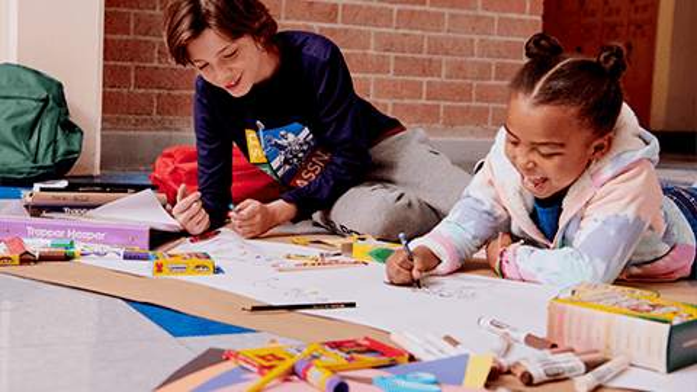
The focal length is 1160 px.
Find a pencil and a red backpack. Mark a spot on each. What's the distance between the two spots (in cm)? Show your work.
Pencil: pixel (301, 307), depth ≈ 174.3 cm
Red backpack: pixel (189, 176), depth ≈ 278.0 cm
Gap across the image ≈ 37.6 cm
Depth gap = 278.0 - 174.3 = 103.7 cm
Distance = √(gap across the image² + depth gap²) = √(37.6² + 103.7²) = 110.3 cm
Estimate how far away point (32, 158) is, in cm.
320.5
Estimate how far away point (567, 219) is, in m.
1.920
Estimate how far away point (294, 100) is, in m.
2.424
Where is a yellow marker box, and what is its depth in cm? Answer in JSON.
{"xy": [182, 263], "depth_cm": 194.5}
